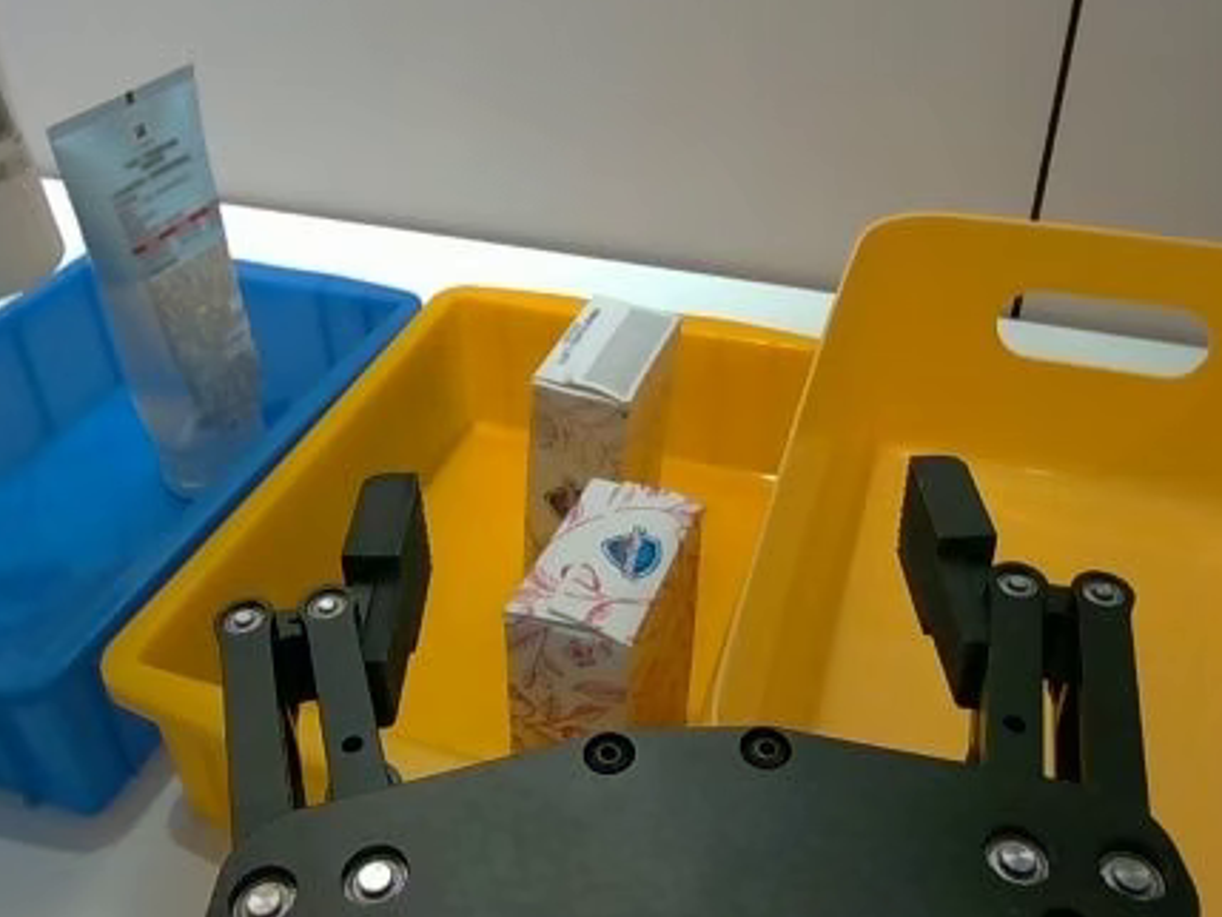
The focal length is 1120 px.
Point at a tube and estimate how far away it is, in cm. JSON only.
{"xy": [132, 158], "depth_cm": 38.0}
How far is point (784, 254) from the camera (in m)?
0.618
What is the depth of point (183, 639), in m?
0.341
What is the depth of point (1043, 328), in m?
0.590
